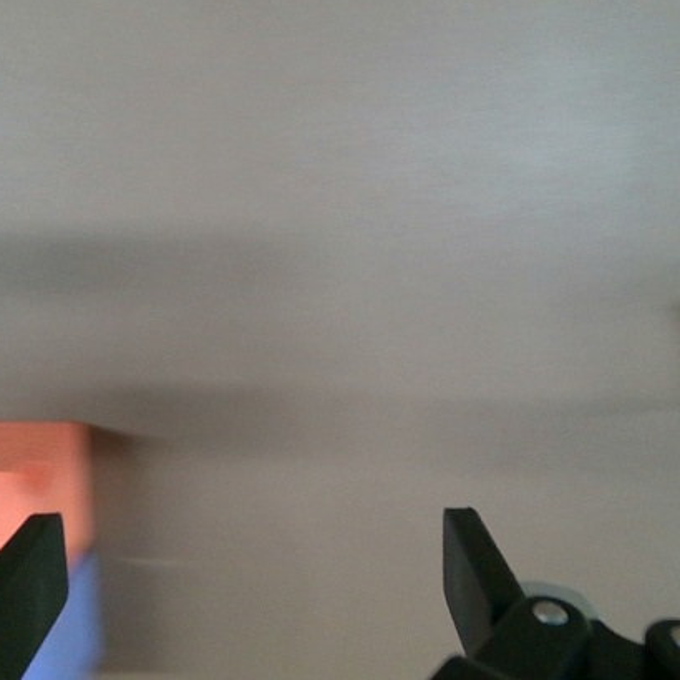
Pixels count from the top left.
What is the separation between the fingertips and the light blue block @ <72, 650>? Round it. approx. 0.21 m
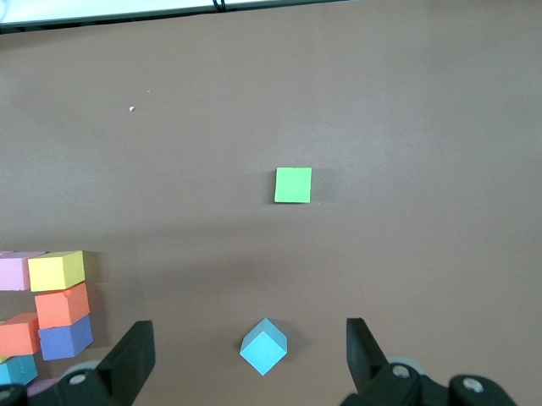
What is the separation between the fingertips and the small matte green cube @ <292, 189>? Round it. approx. 0.40 m
